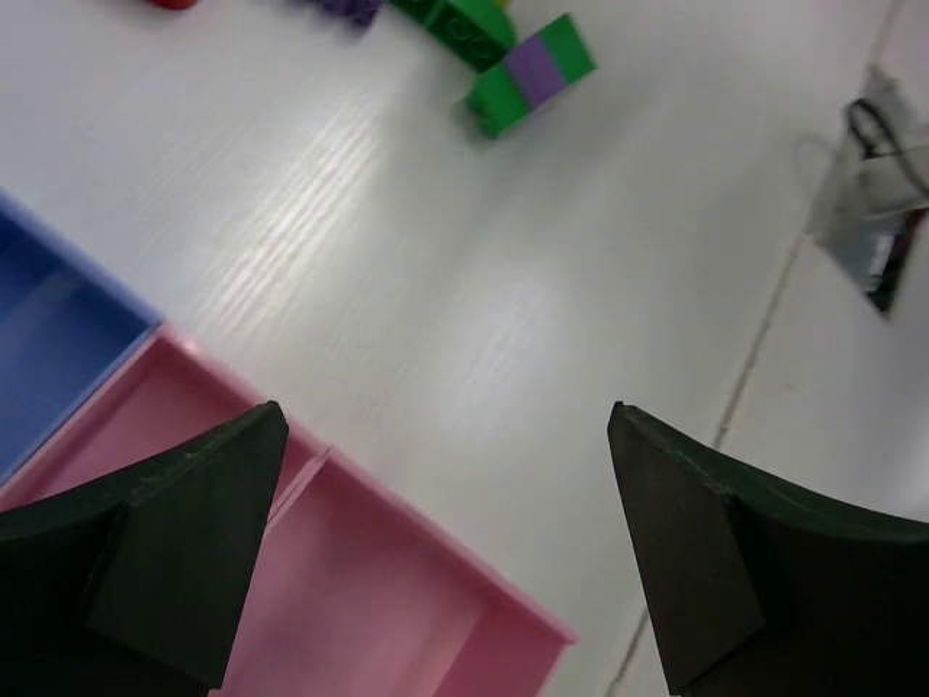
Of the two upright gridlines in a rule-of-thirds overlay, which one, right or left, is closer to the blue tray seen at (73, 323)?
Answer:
left
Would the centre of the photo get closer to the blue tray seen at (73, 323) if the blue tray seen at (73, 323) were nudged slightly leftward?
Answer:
no
